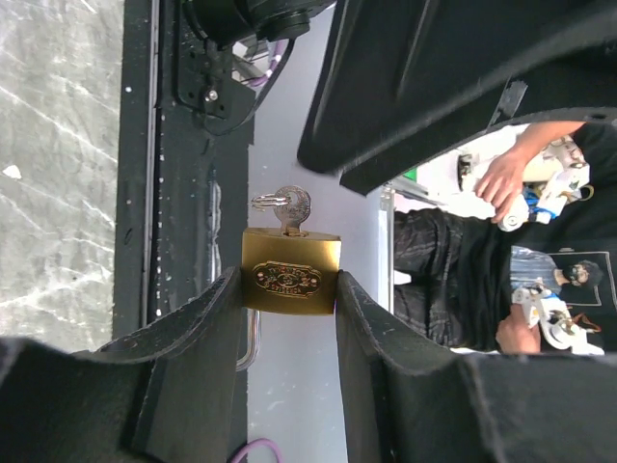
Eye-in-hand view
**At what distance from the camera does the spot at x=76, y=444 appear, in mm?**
approx. 44mm

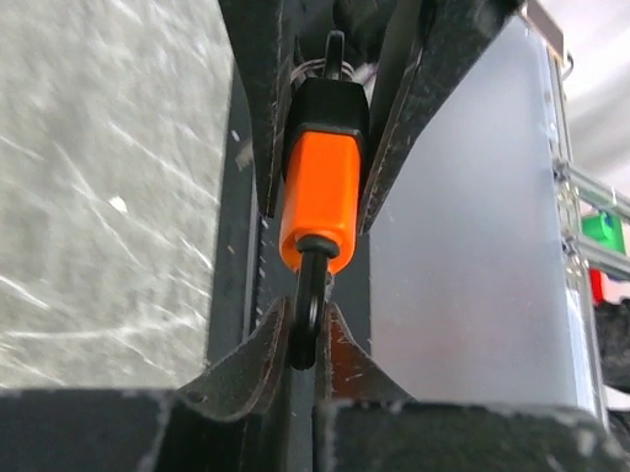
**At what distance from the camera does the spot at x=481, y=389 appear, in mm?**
approx. 513mm

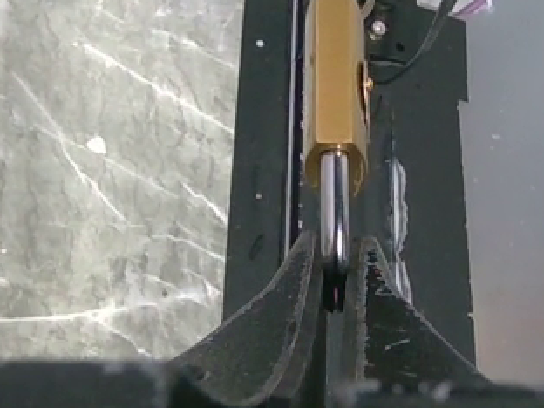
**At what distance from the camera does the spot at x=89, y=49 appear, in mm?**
approx. 386mm

